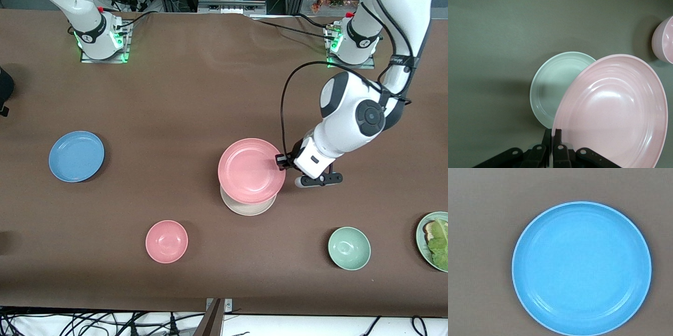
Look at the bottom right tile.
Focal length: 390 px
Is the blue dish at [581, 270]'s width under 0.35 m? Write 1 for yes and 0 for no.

1

